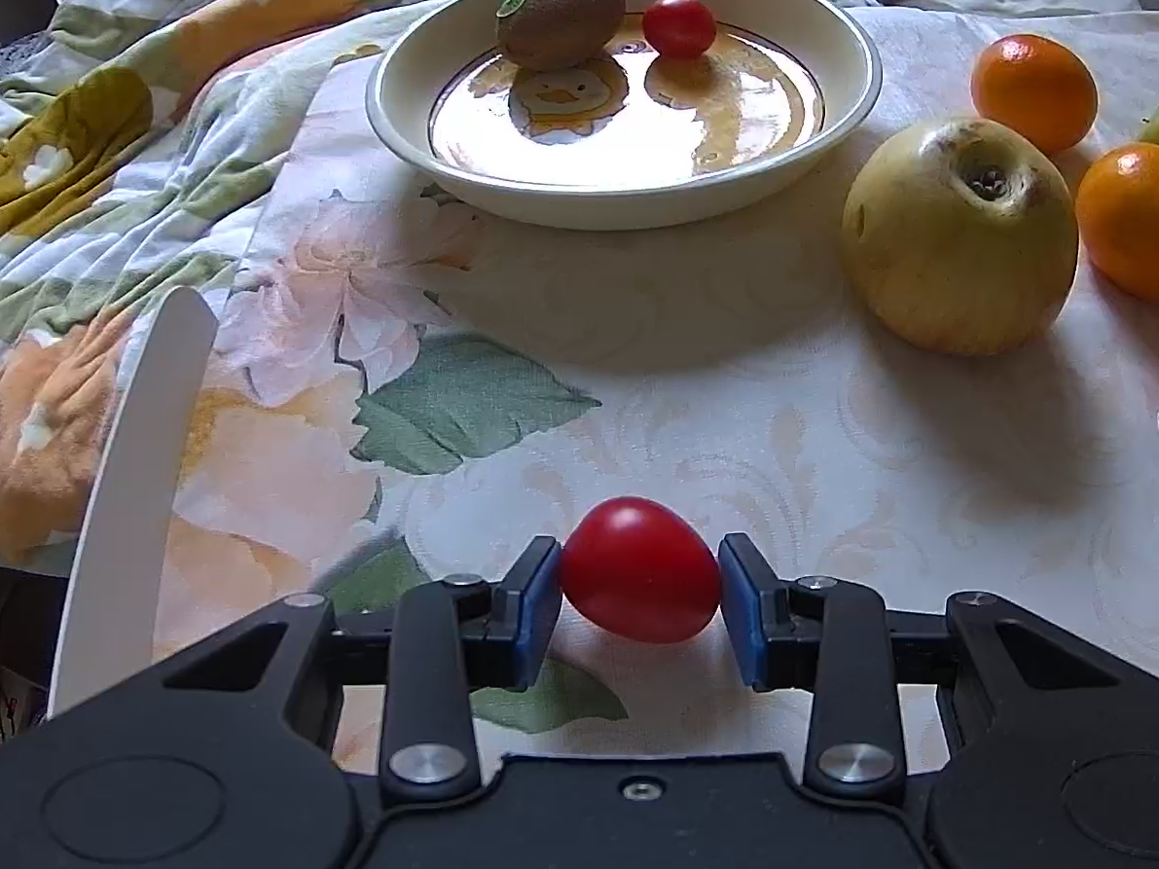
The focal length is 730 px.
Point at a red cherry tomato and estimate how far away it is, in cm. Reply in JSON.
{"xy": [639, 570], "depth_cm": 13.2}
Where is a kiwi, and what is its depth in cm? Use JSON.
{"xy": [561, 13], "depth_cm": 26.1}
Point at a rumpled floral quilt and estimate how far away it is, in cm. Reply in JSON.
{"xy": [105, 99], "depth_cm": 61.3}
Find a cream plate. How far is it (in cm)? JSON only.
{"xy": [846, 46], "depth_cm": 25.4}
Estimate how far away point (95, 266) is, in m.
0.523
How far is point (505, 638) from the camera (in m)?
0.100
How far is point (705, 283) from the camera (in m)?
0.217
